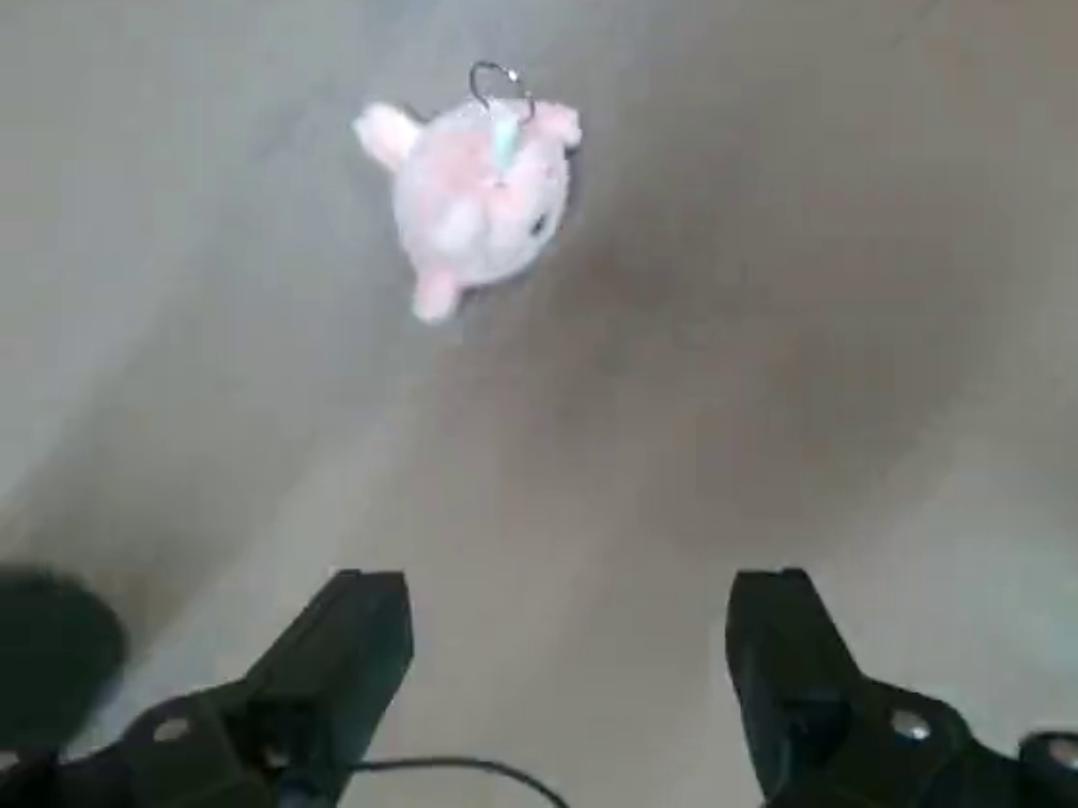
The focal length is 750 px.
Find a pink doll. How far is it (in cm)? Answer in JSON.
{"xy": [483, 172], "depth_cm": 27.2}
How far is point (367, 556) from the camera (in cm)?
39.3
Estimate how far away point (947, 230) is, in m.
0.401
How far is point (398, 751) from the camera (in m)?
0.429
